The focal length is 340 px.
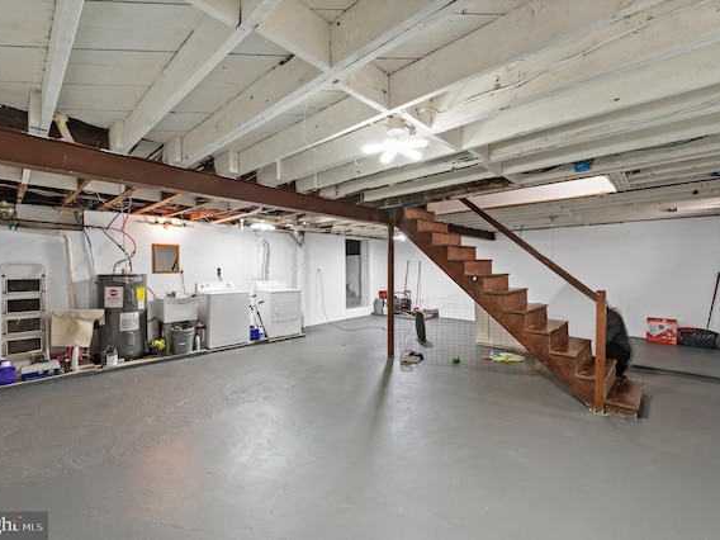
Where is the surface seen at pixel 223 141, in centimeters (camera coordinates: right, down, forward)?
(-85, -81, 214)

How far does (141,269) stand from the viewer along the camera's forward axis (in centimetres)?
547

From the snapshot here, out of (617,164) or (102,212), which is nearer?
(617,164)

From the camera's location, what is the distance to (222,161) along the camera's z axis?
2854 millimetres

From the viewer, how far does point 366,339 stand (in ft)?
20.9

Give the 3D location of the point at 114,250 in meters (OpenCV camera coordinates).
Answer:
(-3.72, -0.30, 5.21)

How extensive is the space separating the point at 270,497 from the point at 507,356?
12.6ft

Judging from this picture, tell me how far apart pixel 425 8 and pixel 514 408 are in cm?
331

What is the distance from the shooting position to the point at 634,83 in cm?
163

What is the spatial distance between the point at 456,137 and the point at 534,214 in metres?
3.78

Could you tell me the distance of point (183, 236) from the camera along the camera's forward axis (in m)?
5.94

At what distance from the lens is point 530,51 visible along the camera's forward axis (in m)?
1.25

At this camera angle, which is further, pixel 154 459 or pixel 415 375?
pixel 415 375

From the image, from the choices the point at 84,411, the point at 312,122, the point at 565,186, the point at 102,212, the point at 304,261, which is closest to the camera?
the point at 312,122

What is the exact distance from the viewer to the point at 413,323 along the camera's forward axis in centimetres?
782

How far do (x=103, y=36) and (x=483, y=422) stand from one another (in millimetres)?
3480

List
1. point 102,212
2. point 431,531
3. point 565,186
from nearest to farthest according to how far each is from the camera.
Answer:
1. point 431,531
2. point 565,186
3. point 102,212

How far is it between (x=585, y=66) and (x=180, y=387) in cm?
453

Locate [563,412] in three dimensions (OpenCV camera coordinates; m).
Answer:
(1.91, 1.33, 3.12)

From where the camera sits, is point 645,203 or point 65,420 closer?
point 65,420

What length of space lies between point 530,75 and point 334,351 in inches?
184

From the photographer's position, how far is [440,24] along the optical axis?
4.44ft

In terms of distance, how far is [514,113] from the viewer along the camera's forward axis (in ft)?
6.78
